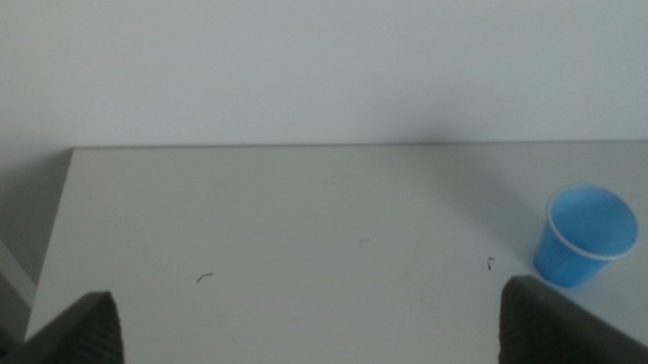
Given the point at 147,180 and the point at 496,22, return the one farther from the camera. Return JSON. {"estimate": "point at 147,180"}
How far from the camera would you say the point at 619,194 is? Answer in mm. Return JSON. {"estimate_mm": 617}
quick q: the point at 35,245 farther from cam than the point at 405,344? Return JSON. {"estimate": true}
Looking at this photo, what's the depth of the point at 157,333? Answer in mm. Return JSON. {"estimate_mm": 517}
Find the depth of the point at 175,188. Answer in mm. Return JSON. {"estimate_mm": 608}
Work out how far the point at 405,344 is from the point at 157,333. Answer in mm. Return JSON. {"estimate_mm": 206}
